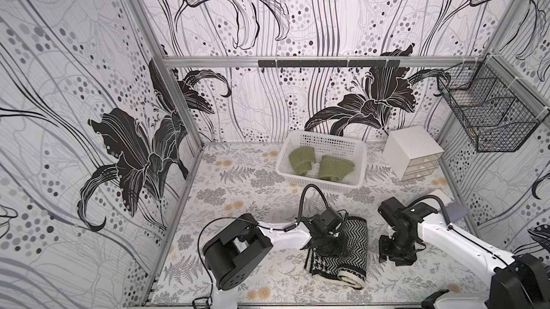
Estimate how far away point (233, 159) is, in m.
1.171
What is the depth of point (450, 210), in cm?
96.3
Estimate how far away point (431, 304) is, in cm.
65.4
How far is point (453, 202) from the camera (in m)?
1.020
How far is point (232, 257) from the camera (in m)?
0.492
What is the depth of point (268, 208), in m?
1.010
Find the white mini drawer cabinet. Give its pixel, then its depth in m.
(412, 152), 0.999 m
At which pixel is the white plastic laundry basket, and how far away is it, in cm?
(340, 161), 105.3 cm
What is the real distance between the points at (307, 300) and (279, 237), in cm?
37.2
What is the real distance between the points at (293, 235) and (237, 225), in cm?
14.3
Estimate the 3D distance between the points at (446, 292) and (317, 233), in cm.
36.9
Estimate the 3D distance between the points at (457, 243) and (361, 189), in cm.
56.1
